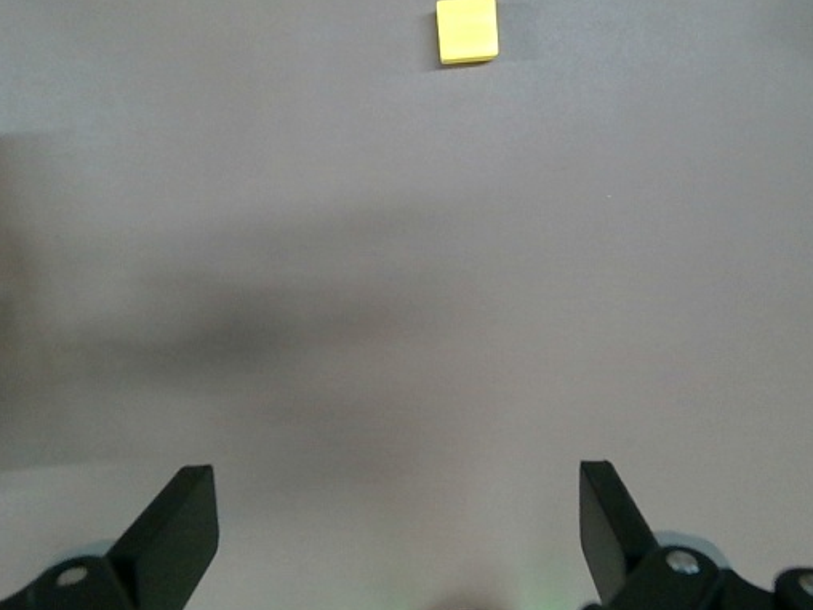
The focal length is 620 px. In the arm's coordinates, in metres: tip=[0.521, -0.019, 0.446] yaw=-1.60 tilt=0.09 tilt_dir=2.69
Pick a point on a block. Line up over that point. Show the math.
Block: pixel (466, 31)
Going straight down, the gripper lands at: (439, 221)
Offset right in the image ≈ 0.025 m
Offset up in the image ≈ 0.168 m
Image right, in the arm's axes = (cos(yaw), sin(yaw)) = (cos(-1.60), sin(-1.60)) = (-0.029, -1.000)
Image up, in the arm's axes = (-sin(yaw), cos(yaw)) = (1.000, -0.029)
Move = offset right · image right + offset up · image up = 0.025 · (-0.029, -1.000) + 0.168 · (1.000, -0.029) = (0.167, -0.030) m
Goal = tip + move = (0.521, -0.019) + (0.167, -0.030) = (0.688, -0.049) m
Length of the move = √(0.167² + (-0.030)²) = 0.170 m
Already lined up (within 0.02 m)? 0.170 ≥ 0.02, so no
